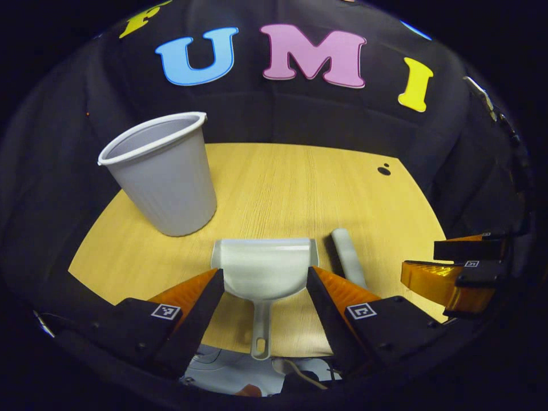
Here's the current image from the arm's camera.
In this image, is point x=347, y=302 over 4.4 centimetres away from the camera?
yes
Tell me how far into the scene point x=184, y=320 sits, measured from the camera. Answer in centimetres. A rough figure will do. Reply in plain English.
In this image, the depth of point x=184, y=320 is roughly 6 centimetres.
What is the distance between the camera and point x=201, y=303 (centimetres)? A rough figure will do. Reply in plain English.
Point x=201, y=303 lies at roughly 9 centimetres from the camera.
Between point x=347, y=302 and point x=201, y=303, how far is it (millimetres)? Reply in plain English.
From point x=201, y=303 to point x=347, y=302 it is 84 millimetres.
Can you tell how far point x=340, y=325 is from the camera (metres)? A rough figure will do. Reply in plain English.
Point x=340, y=325 has a depth from the camera of 0.07 metres.
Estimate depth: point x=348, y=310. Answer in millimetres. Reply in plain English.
Along the camera's viewing axis, point x=348, y=310 is 67 millimetres out.
